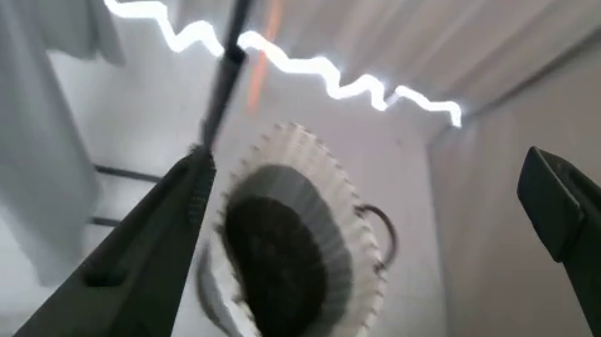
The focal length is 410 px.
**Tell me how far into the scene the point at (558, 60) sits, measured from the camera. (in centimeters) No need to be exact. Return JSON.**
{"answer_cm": 129}

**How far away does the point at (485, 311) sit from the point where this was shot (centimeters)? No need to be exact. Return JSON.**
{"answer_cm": 123}

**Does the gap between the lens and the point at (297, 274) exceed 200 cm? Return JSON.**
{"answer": false}

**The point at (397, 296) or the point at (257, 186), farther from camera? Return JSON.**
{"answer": "point at (397, 296)"}

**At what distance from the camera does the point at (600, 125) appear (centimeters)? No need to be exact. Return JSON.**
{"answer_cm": 102}

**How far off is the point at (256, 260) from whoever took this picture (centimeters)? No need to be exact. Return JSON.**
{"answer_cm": 118}

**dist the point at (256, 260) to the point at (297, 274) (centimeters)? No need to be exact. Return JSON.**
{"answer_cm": 13}

